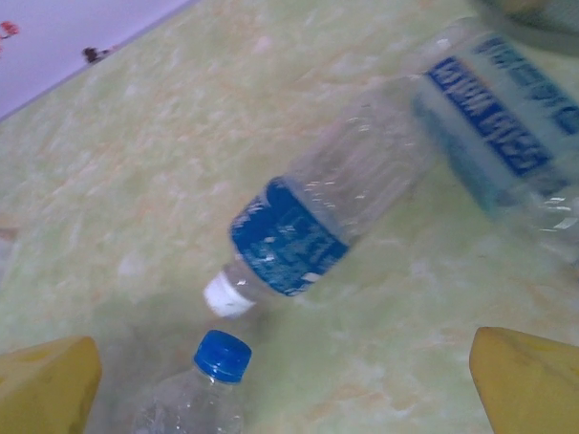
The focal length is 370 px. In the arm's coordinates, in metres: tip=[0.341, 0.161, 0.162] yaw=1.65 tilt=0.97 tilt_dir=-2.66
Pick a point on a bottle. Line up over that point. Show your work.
Bottle: at (313, 211)
Going straight down, the gripper lands at: (412, 362)
Error right in the picture ~ -0.027 m
Error up in the picture ~ 0.076 m
Picture right, in the arm's axes = (cos(yaw), sin(yaw)) = (cos(1.65), sin(1.65)) = (-0.079, 0.997)
Picture up, in the arm's axes = (-sin(yaw), cos(yaw)) = (-0.997, -0.079)
Move = error right * picture right + error up * picture up = -0.027 * (-0.079, 0.997) + 0.076 * (-0.997, -0.079) = (-0.074, -0.033) m
New position = tip + move = (0.341, 0.161) + (-0.074, -0.033) = (0.267, 0.128) m
Distance to move = sqrt((-0.074)**2 + (-0.033)**2) = 0.081 m
Lined up before moving (within 0.02 m)? 0.081 >= 0.02, so no
